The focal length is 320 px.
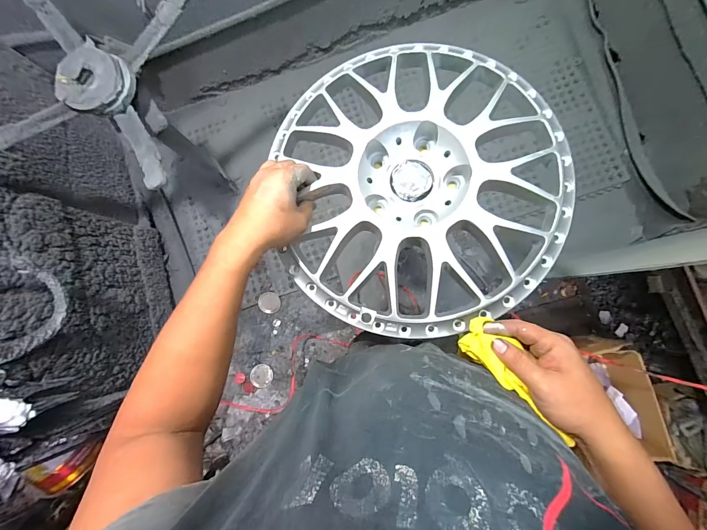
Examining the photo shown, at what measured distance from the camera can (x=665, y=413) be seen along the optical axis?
115.7cm

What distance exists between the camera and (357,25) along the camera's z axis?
1459 millimetres

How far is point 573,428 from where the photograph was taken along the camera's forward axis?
0.984 ft

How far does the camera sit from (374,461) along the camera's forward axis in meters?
0.243

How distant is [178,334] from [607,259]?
1615 millimetres

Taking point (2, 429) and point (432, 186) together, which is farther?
point (2, 429)

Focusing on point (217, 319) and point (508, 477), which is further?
point (217, 319)

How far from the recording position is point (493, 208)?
57.7 cm

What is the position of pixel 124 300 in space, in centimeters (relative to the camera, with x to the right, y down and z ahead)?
(-82.2, 12.9, 115.4)

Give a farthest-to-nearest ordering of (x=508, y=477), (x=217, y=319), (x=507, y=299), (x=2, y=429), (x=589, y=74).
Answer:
(x=589, y=74)
(x=2, y=429)
(x=507, y=299)
(x=217, y=319)
(x=508, y=477)

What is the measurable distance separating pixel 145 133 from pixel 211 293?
653mm

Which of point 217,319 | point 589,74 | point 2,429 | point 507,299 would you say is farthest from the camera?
point 589,74

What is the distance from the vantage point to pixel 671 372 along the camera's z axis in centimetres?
119.8

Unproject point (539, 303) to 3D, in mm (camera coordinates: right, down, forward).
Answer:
(776, 159, 1337)

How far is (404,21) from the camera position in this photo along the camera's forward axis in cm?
148.0

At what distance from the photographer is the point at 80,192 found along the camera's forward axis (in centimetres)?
119.3

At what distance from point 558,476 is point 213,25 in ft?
5.519

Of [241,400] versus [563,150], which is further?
[241,400]

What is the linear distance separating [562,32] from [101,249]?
212.4cm

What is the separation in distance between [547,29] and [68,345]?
2.222 m

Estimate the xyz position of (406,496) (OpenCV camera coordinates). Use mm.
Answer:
(36, 157, 218)

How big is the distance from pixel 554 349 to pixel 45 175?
4.856ft

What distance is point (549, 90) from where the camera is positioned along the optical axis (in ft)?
4.702
